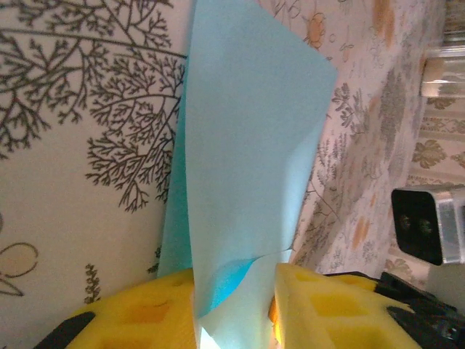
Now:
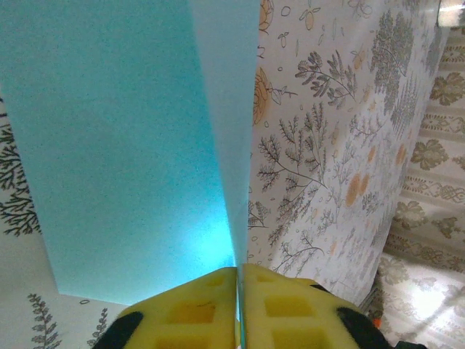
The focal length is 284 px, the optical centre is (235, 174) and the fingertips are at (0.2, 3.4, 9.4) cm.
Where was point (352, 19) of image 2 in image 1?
[371, 64]
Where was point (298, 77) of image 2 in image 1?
[333, 102]
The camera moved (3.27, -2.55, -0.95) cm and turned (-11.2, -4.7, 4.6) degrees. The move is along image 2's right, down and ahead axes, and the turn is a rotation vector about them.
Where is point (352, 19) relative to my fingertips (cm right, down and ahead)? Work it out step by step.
In image 1: (371, 64)
Lens distortion: small
With the camera's turn undone = (371, 64) rotated by (11.2, 4.7, -4.6) degrees = (405, -27)
Parallax in x = 405 - 352 = 53 px
Pixels from centre = 405 - 235 = 170 px
Depth = (focal length * move right - pixels from centre * move ahead) / parallax = (284 * 3.27 - 170 * (-0.95)) / 53 = (928.68 - (-161.5)) / 53 = 1090.18 / 53 = 20.6 cm
Right of the camera: about 8.6 cm
Down from the camera: about -11.4 cm
From the fingertips = (right, down, depth) - fingertips = (8.6, -11.4, 20.6) - (0.2, 3.4, 9.4) = (8.4, -14.8, 11.2) cm
If I closed now, would that point be between the fingertips? no
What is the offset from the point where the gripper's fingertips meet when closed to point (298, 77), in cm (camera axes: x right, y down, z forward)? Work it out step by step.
In image 1: (333, 102)
Lens distortion: small
With the camera's turn undone = (333, 102) rotated by (11.2, 4.7, -4.6) degrees = (360, 26)
Parallax in x = 360 - 298 = 62 px
Pixels from centre = 360 - 235 = 125 px
Depth = (focal length * move right - pixels from centre * move ahead) / parallax = (284 * 3.27 - 125 * (-0.95)) / 62 = (928.68 - (-118.75)) / 62 = 1047.43 / 62 = 16.9 cm
Right of the camera = (x - centre x) * depth / focal length = (298 - 235) * 16.9 / 284 = 3.7 cm
Down from the camera = (y - centre y) * depth / focal length = (77 - 174) * 16.9 / 284 = -5.8 cm
From the fingertips = (right, down, depth) - fingertips = (3.7, -5.8, 16.9) - (0.2, 3.4, 9.4) = (3.5, -9.2, 7.5) cm
If I closed now, would that point be between the fingertips? no
